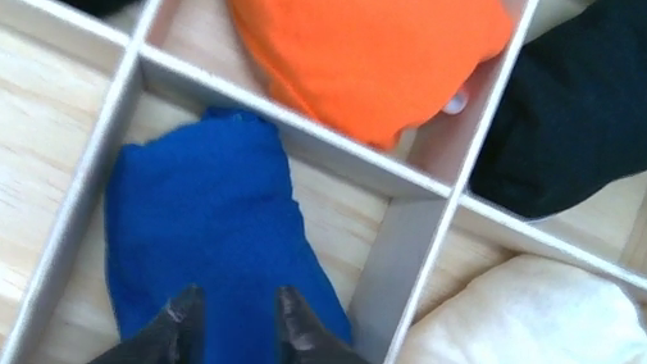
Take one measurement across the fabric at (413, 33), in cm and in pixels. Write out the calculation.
Actual size ≈ 8.7 cm
Opposite edges: (240, 33), (510, 33)
Apparent size = 510 - 240 = 270 px
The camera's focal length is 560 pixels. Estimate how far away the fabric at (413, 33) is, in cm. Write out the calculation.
Distance = focal length × actual size / apparent size = 560 × 8.7 / 270 = 18.0 cm
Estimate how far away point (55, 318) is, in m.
0.201
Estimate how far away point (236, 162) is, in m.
0.169
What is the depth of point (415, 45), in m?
0.168
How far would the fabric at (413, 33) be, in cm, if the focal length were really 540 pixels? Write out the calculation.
Distance = focal length × actual size / apparent size = 540 × 8.7 / 270 = 17.4 cm
